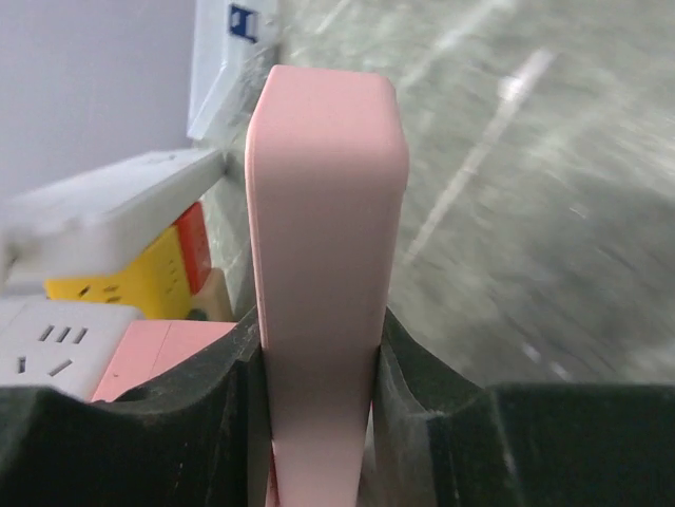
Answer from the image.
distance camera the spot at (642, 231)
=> 11.8 centimetres
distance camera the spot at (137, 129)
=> 68.1 centimetres
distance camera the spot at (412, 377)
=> 8.4 centimetres
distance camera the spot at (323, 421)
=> 12.2 centimetres
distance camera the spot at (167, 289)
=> 29.9 centimetres
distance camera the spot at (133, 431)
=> 4.7 centimetres
